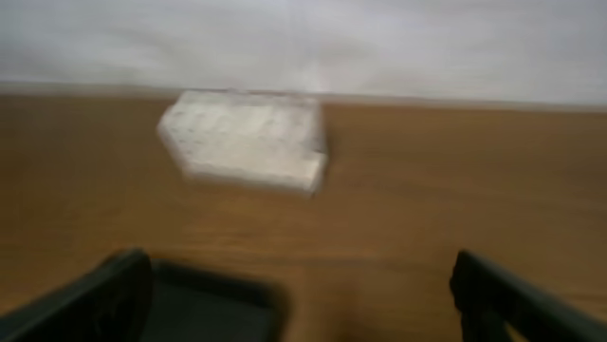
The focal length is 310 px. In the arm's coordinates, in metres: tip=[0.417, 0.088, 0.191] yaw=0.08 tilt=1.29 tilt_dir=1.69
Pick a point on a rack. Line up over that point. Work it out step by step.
Rack: at (245, 141)
Going straight down, the gripper lands: below the image
Gap right in the image: about -0.086 m
Gap up in the image: about 0.224 m
Image right, in the arm's axes = (cos(yaw), sin(yaw)) = (cos(0.08), sin(0.08)) = (0.997, 0.080)
Image up, in the arm's axes = (-sin(yaw), cos(yaw)) = (-0.080, 0.997)
Move = gap right * image right + gap up * image up = -0.086 * (0.997, 0.080) + 0.224 * (-0.080, 0.997) = (-0.104, 0.216) m
Goal = tip + move = (0.417, 0.088) + (-0.104, 0.216) = (0.313, 0.304) m
Distance to move = sqrt((-0.104)^2 + 0.216^2) = 0.240 m
Lined up before the move (within 0.02 m)? 0.240 >= 0.02, so no
